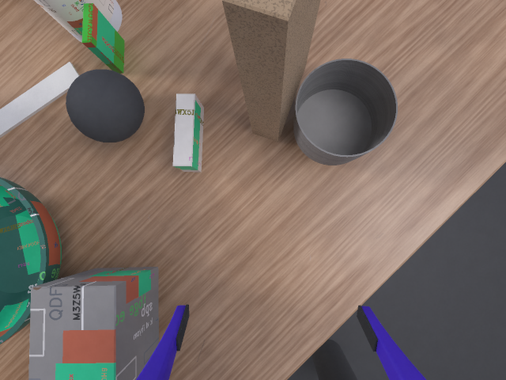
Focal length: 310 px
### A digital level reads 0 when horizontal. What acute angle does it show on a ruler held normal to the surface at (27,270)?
90 deg

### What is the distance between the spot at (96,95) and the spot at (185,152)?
73mm

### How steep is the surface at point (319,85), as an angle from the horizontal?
87 deg

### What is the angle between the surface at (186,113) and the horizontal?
0 deg

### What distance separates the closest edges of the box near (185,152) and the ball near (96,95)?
29mm

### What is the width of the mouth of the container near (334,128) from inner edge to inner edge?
68mm

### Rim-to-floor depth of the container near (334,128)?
47mm

